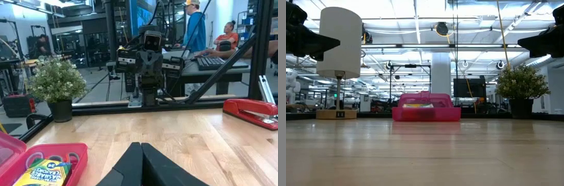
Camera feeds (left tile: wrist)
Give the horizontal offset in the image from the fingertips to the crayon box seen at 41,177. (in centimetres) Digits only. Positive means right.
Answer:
-14.8
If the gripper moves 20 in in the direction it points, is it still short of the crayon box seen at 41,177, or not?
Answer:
no
